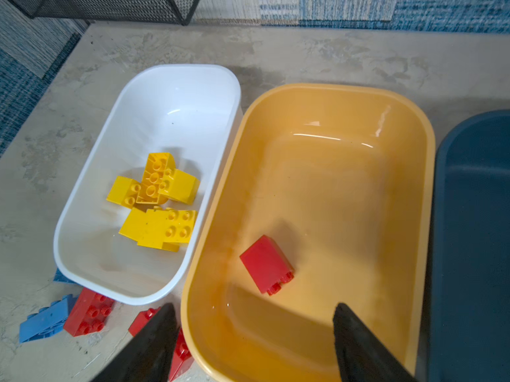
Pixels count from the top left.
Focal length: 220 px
Query: which is closer to the gripper's fingertips, the blue lego at (42,325) or the red lego at (263,259)? give the object's name.
Result: red lego
Query: Horizontally in the photo, is the path from the yellow lego at (125,188) to the red lego at (263,259) to the right or to the left?
Result: right
Query: Judging by the image, which way, down or up, should the red lego at (263,259) go to reach the yellow lego at (125,188)?
Result: up
